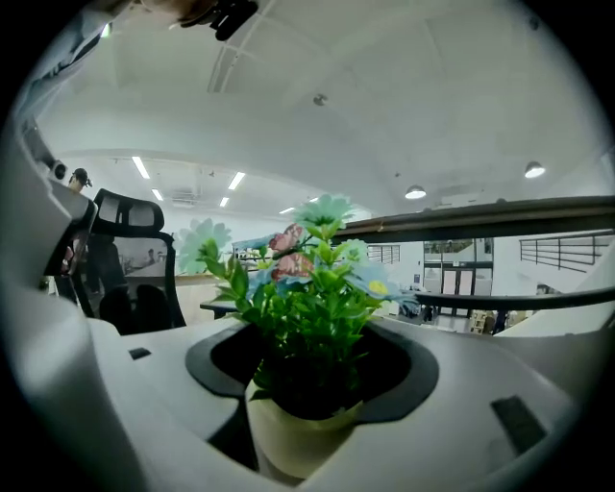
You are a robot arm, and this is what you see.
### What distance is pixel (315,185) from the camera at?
2870 millimeters, roughly.

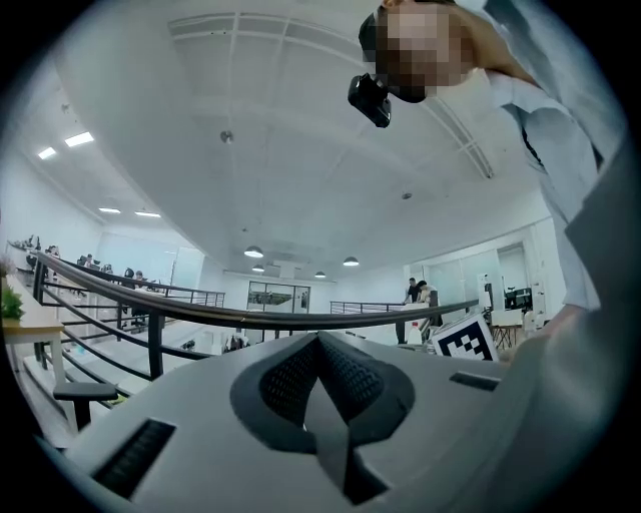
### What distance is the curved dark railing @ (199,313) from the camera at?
523 millimeters, roughly.

